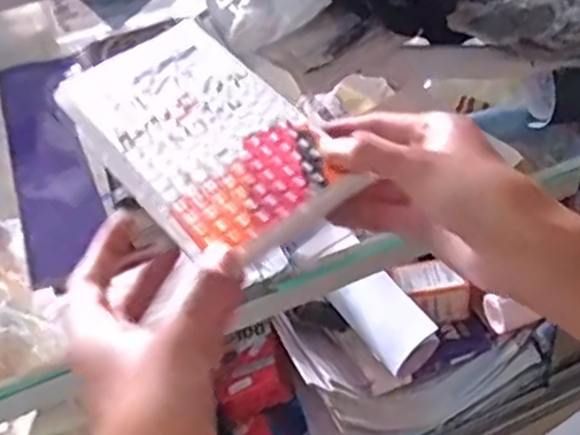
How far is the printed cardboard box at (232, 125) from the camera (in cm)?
36.9
